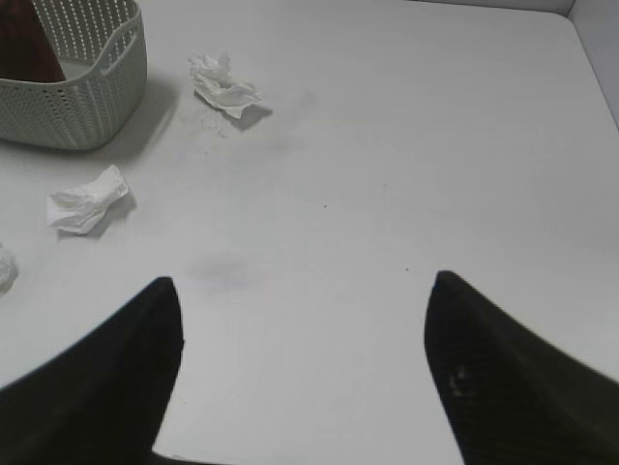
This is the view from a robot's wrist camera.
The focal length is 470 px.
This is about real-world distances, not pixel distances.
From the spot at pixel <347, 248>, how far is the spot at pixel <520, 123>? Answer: 24.4cm
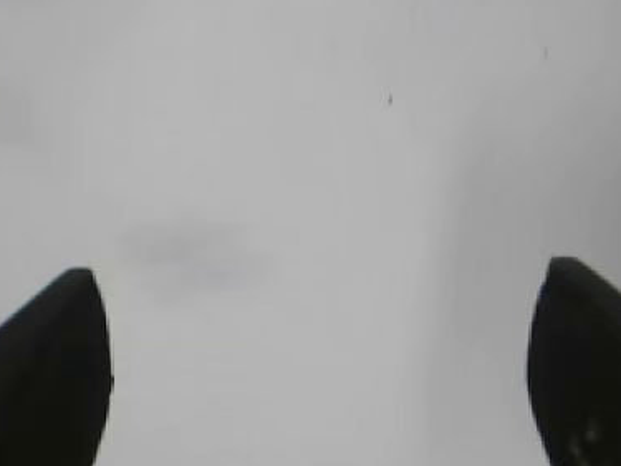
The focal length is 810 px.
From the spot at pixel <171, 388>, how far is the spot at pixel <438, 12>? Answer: 19.9cm
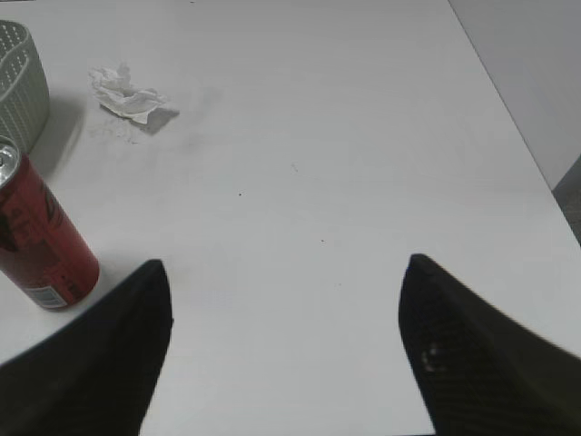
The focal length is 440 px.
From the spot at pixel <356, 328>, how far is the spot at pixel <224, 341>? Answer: 10.1cm
